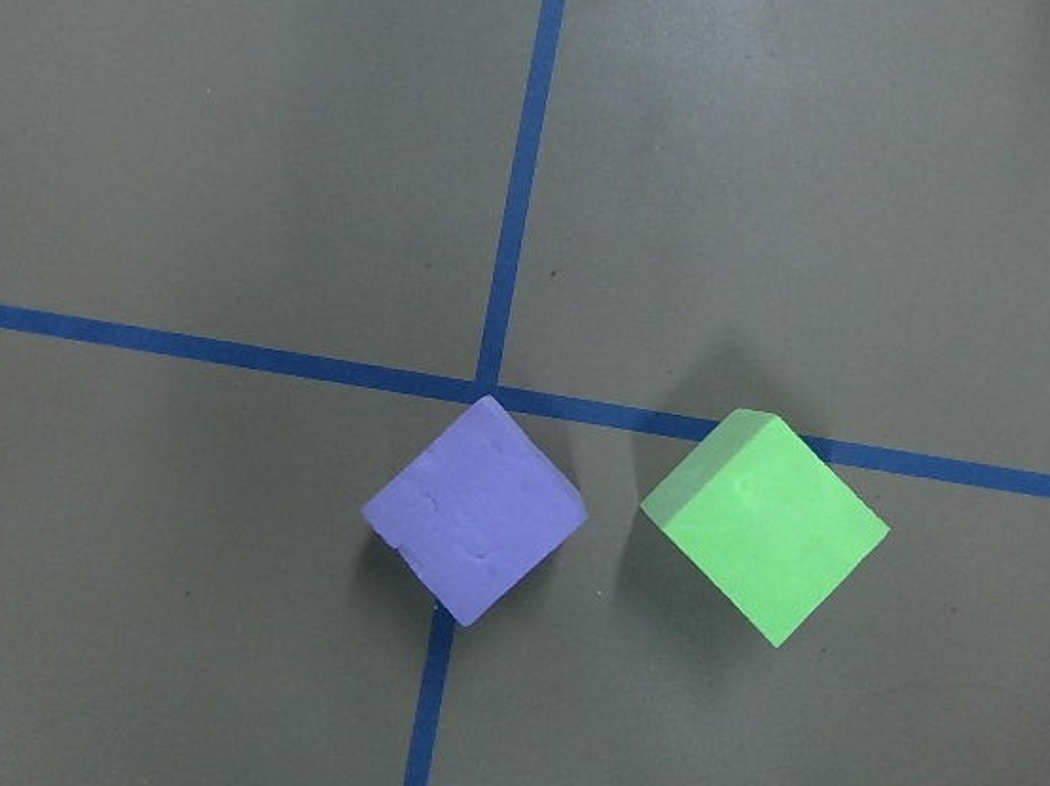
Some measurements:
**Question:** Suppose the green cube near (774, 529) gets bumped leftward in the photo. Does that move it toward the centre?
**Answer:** yes

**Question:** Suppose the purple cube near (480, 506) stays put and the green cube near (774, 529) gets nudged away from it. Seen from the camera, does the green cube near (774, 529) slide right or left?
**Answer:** right

